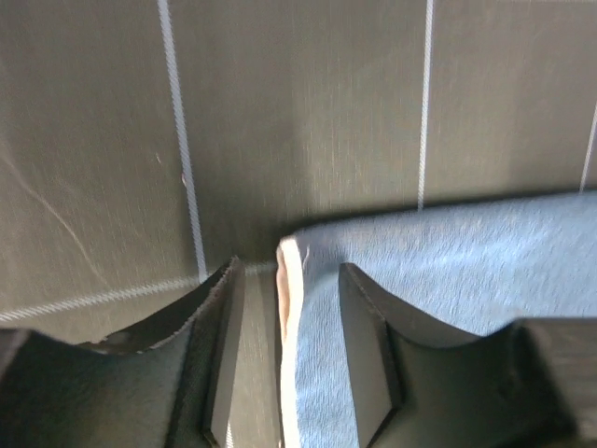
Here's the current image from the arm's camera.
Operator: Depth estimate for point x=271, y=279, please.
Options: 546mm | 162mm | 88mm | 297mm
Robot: 162mm
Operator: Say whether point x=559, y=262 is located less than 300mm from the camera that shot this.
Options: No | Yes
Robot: Yes
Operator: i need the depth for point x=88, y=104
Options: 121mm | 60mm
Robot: 121mm
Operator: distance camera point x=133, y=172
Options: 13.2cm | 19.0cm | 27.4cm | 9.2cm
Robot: 13.2cm
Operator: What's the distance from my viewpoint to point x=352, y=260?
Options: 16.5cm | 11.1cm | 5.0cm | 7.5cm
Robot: 16.5cm
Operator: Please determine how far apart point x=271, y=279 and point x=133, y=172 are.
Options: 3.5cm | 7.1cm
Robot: 7.1cm
